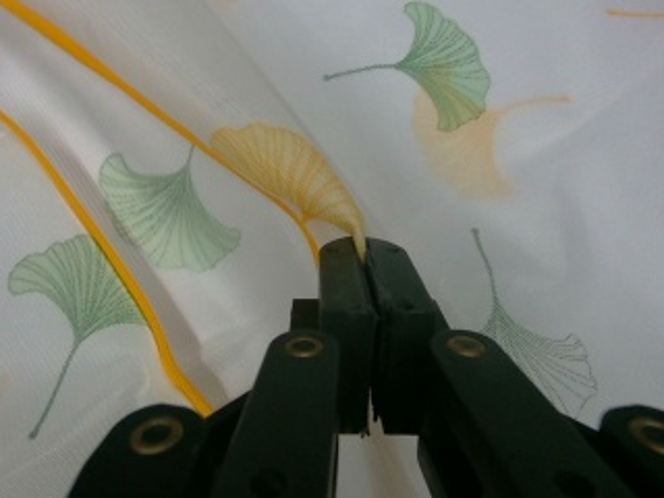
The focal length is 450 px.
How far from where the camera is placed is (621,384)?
147 mm

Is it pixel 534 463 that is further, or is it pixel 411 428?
pixel 411 428

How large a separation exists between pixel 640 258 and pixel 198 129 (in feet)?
0.52

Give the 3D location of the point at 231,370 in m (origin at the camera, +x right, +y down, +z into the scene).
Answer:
(-0.031, 0.037, 0.137)

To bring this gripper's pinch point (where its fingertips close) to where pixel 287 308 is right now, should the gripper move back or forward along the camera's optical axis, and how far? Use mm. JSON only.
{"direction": "forward", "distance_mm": 30}

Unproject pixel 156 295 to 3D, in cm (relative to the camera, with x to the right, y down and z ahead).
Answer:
(-5.5, 1.5, 14.0)

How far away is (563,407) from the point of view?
0.473 feet

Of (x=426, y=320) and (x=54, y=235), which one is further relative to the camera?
(x=54, y=235)

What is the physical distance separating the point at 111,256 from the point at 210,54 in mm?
80

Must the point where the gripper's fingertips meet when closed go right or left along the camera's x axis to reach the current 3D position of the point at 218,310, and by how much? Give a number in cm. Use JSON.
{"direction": "left", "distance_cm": 4.1}

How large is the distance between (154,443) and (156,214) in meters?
0.10

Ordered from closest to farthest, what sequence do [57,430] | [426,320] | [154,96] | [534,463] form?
1. [534,463]
2. [426,320]
3. [57,430]
4. [154,96]

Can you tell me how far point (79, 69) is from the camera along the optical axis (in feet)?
0.51

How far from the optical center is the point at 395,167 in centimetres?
15.8

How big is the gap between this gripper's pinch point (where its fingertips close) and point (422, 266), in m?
0.04

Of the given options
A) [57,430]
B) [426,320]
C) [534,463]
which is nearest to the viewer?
[534,463]

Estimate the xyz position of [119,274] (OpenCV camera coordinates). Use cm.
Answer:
(-6.7, 0.8, 14.0)

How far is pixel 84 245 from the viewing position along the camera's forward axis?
14.2cm

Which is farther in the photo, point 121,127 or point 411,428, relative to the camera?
point 121,127

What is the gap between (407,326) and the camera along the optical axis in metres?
0.08

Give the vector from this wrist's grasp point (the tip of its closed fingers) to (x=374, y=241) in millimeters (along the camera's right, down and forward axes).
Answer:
(5, -8, 1)

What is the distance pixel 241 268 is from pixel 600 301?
0.394 feet

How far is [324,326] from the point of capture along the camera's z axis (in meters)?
0.08

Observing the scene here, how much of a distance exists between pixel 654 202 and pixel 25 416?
0.719 ft

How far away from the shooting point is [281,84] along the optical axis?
0.534 feet

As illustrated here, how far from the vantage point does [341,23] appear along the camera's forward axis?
17.0 cm

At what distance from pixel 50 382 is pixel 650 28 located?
0.25m
